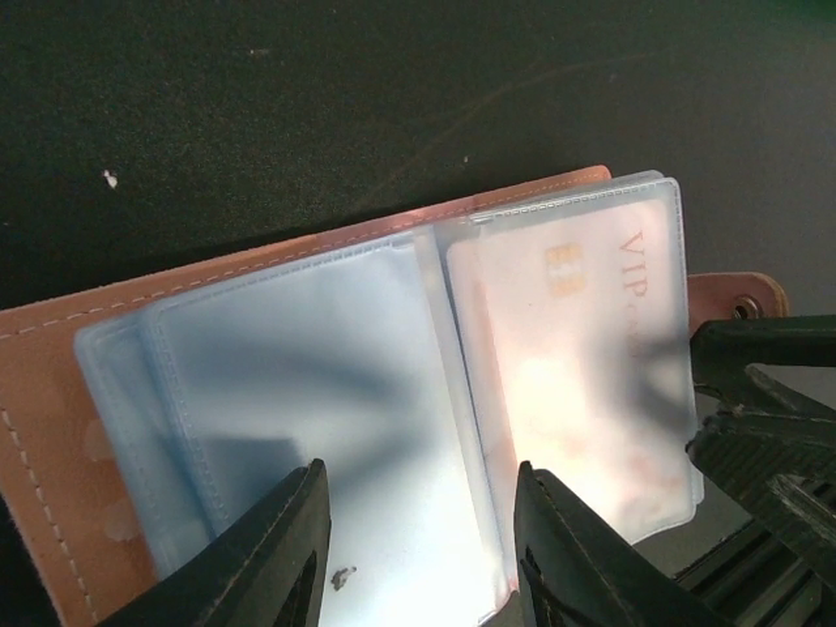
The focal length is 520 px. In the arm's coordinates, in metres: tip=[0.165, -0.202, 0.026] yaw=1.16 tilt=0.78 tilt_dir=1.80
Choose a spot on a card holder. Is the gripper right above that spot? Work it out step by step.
Card holder: at (425, 358)
Spot straight below the gripper: (382, 476)
Offset right in the picture ≈ 0.009 m
Offset up in the picture ≈ 0.024 m
Picture right, in the arm's axes = (cos(yaw), sin(yaw)) = (cos(1.16), sin(1.16)) = (0.399, 0.917)
Picture up, in the arm's axes = (-sin(yaw), cos(yaw)) = (-0.917, 0.399)
Move = offset right * picture right + offset up * picture up = 0.009 * (0.399, 0.917) + 0.024 * (-0.917, 0.399) = (-0.018, 0.018) m
Goal = tip + move = (0.165, -0.202) + (-0.018, 0.018) = (0.147, -0.184) m
Distance to move = sqrt((-0.018)^2 + 0.018^2) = 0.025 m
Lined up (within 0.02 m)? 0.025 >= 0.02, so no
